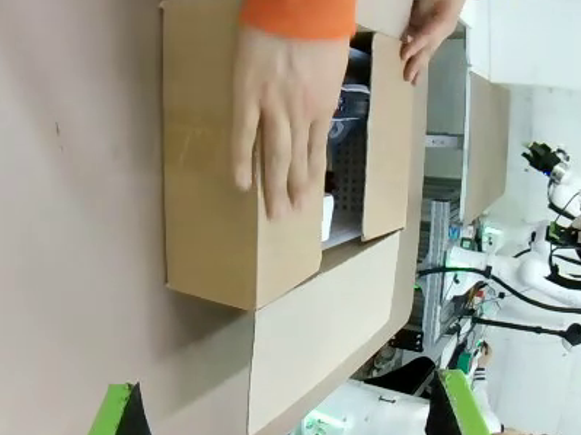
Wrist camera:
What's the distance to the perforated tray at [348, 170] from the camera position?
578 millimetres
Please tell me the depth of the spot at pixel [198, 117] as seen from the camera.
408 millimetres
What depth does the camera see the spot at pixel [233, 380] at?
567 millimetres
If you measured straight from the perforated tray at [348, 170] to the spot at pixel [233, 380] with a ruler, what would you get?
264 millimetres
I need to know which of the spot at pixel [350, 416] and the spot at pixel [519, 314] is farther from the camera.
The spot at pixel [519, 314]
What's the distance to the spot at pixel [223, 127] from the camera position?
396 millimetres
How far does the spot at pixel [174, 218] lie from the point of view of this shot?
439 millimetres
